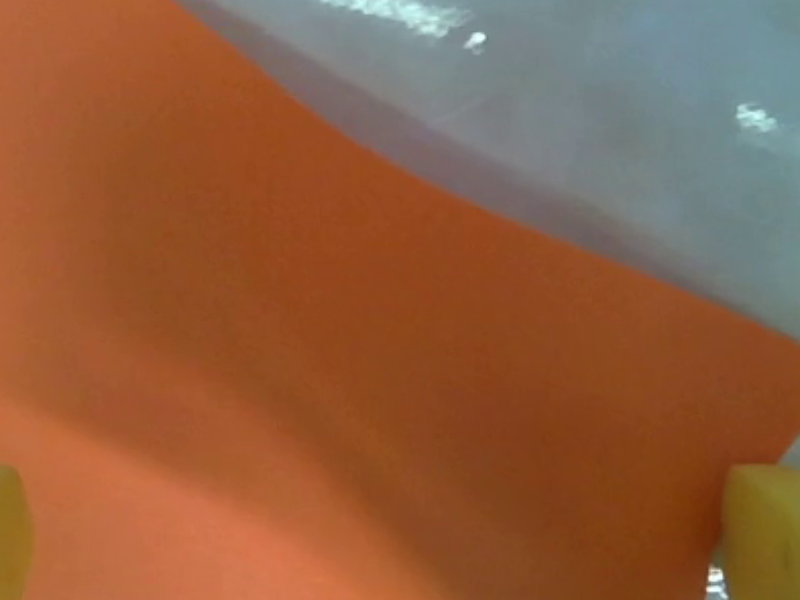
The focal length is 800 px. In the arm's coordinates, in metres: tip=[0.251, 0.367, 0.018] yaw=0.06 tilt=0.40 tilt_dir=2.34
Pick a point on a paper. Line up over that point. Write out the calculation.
Paper: pixel (224, 377)
Where the gripper would land: (392, 464)
Error right in the picture ≈ -0.022 m
Error up in the picture ≈ 0.010 m
Picture right, in the arm's axes = (cos(yaw), sin(yaw)) = (cos(0.06), sin(0.06)) = (0.998, 0.060)
Picture up, in the arm's axes = (-sin(yaw), cos(yaw)) = (-0.060, 0.998)
Move = error right · picture right + error up · picture up = -0.022 · (0.998, 0.060) + 0.010 · (-0.060, 0.998) = (-0.023, 0.009) m
Goal = tip + move = (0.251, 0.367) + (-0.023, 0.009) = (0.228, 0.376) m
Length of the move = √((-0.023)² + 0.009²) = 0.025 m
Lined up to begin with (within 0.02 m)? 0.025 ≥ 0.02, so no
